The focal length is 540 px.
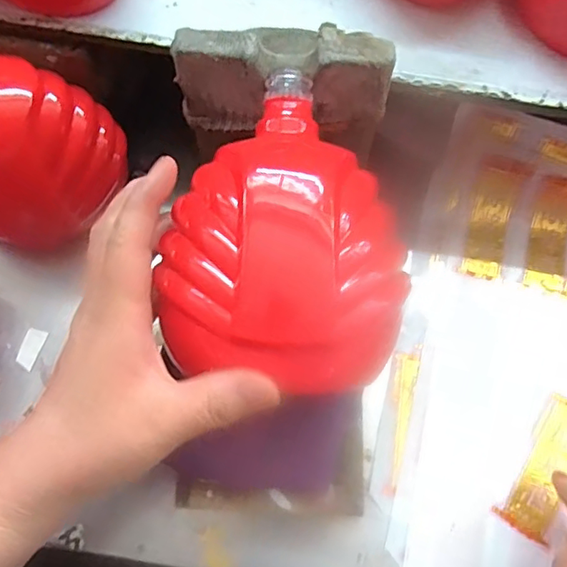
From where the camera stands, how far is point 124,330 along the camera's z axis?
23.7cm

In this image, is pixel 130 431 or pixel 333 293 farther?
pixel 333 293

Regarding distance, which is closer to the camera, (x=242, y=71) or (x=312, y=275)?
(x=312, y=275)

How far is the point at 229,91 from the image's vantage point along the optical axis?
1.006 feet

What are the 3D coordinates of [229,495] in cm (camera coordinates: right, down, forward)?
(-3.2, 12.5, 31.7)

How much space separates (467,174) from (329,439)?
23.2 cm

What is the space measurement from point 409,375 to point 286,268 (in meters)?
0.167

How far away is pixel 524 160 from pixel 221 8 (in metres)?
0.241

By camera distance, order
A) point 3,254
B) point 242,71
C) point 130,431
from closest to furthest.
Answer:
point 130,431 < point 242,71 < point 3,254

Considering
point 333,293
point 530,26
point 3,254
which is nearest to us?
point 333,293

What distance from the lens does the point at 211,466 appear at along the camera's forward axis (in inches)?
12.38

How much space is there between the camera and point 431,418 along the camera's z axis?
36.4 centimetres

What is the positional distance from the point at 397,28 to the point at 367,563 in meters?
0.332

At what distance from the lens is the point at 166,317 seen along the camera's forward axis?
0.883 feet

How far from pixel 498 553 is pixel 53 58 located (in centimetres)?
42.6

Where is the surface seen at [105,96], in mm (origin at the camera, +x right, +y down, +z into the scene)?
(-132, -139, 396)

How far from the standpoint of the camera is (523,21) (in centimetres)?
32.6

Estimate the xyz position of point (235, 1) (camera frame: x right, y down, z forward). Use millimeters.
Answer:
(-30, -177, 335)

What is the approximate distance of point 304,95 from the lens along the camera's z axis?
0.934 ft

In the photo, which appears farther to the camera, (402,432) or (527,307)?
(527,307)

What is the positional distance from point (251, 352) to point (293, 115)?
12.6 centimetres

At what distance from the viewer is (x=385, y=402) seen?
369mm

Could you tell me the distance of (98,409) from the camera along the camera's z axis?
0.231 metres
